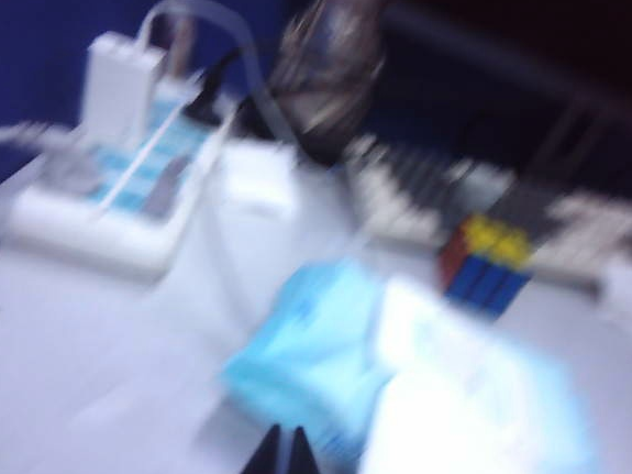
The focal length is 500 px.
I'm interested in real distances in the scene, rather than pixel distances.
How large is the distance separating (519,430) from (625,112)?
0.417m

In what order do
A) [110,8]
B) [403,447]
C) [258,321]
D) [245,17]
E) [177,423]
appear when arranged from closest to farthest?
[403,447] < [177,423] < [258,321] < [110,8] < [245,17]

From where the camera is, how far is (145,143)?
41.1 centimetres

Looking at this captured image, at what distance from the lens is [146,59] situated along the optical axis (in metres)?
0.368

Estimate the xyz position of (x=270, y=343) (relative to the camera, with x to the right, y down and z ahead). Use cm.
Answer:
(-2.5, 5.9, 27.8)

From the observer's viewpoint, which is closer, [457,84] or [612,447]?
[612,447]

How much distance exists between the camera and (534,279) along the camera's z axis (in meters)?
0.517

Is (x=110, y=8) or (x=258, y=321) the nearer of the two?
(x=258, y=321)

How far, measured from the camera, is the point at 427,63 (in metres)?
0.633

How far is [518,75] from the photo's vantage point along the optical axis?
20.04 inches

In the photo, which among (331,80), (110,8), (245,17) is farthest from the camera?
(245,17)

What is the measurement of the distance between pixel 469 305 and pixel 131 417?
0.964 ft

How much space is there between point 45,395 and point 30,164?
216mm

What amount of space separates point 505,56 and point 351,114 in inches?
6.65

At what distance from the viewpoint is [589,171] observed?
2.306ft

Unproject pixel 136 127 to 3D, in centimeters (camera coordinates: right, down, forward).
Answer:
(-13.6, -8.4, 38.6)

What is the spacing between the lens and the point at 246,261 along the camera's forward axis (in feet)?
1.283

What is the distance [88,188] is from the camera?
12.89 inches

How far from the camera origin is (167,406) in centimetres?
26.6

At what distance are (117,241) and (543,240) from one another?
41.2 centimetres

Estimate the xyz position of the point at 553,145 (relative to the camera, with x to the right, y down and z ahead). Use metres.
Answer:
(0.307, -0.118, 0.635)

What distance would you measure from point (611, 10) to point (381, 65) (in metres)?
0.231
